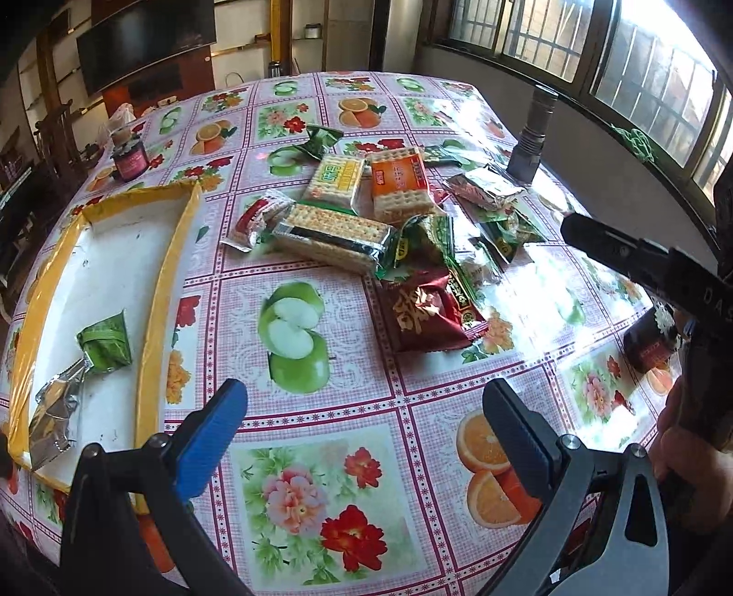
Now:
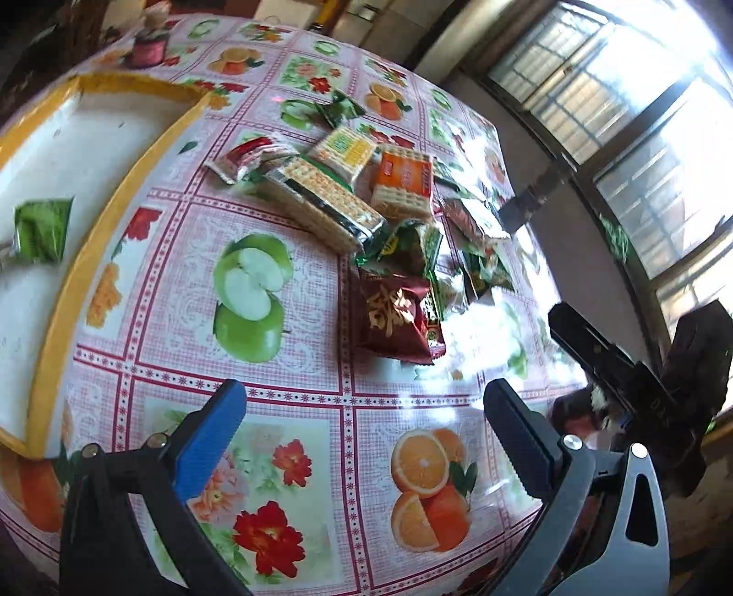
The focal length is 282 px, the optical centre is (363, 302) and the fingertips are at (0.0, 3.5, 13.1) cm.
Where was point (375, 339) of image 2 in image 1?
[410, 340]
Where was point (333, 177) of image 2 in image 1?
[332, 208]
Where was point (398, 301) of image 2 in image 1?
[418, 299]
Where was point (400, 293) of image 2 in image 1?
[419, 290]
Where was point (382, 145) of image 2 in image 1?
[369, 156]
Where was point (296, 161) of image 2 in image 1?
[294, 209]
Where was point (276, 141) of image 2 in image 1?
[271, 199]
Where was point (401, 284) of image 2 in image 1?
[419, 282]
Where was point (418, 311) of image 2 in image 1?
[445, 299]
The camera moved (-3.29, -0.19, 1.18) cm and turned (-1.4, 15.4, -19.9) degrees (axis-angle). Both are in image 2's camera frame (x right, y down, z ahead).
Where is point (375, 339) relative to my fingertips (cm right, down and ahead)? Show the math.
In image 1: (410, 340)
Lens distortion: small
With the camera's turn undone = (410, 340) rotated by (1.4, -15.4, 19.9) degrees = (321, 334)
Shift in x = 321 - 375 = -54 px
Pixels from centre = 321 - 363 = -42 px
Depth = (focal length * move right - pixels from centre * move ahead) / shift = (282 * (-3.29) - (-42) * 1.18) / (-54) = (-927.78 - (-49.56)) / (-54) = -878.22 / (-54) = 16.3 cm
Right of the camera = (x - centre x) * depth / focal length = (375 - 363) * 16.3 / 282 = 0.7 cm
Down from the camera = (y - centre y) * depth / focal length = (339 - 302) * 16.3 / 282 = 2.1 cm
Offset = (right, down, depth) - fingertips = (0.7, 2.1, 16.3) - (0.0, 3.5, 13.1) = (0.7, -1.4, 3.2) cm
Between the fingers? no
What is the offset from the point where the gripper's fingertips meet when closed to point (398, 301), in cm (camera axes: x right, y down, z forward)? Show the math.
In image 1: (418, 299)
Lens distortion: small
With the camera's turn undone = (418, 299) rotated by (1.4, -15.4, 19.9) degrees = (342, 298)
Shift in x = 342 - 398 = -56 px
Pixels from centre = 342 - 363 = -21 px
Depth = (focal length * move right - pixels from centre * move ahead) / shift = (282 * (-3.29) - (-21) * 1.18) / (-56) = (-927.78 - (-24.78)) / (-56) = -903 / (-56) = 16.1 cm
Right of the camera = (x - centre x) * depth / focal length = (398 - 363) * 16.1 / 282 = 2.0 cm
Down from the camera = (y - centre y) * depth / focal length = (301 - 302) * 16.1 / 282 = -0.1 cm
Offset = (right, down, depth) - fingertips = (2.0, -0.1, 16.1) - (0.0, 3.5, 13.1) = (2.0, -3.6, 3.0) cm
Between the fingers? no
